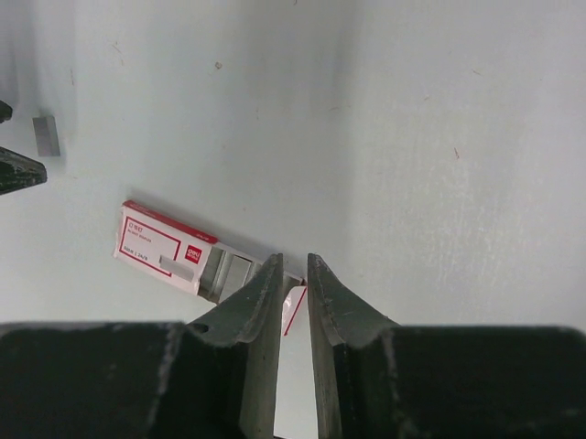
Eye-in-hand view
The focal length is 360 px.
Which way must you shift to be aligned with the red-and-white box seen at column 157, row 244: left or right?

left

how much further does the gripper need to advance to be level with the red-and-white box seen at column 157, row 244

5.2 cm

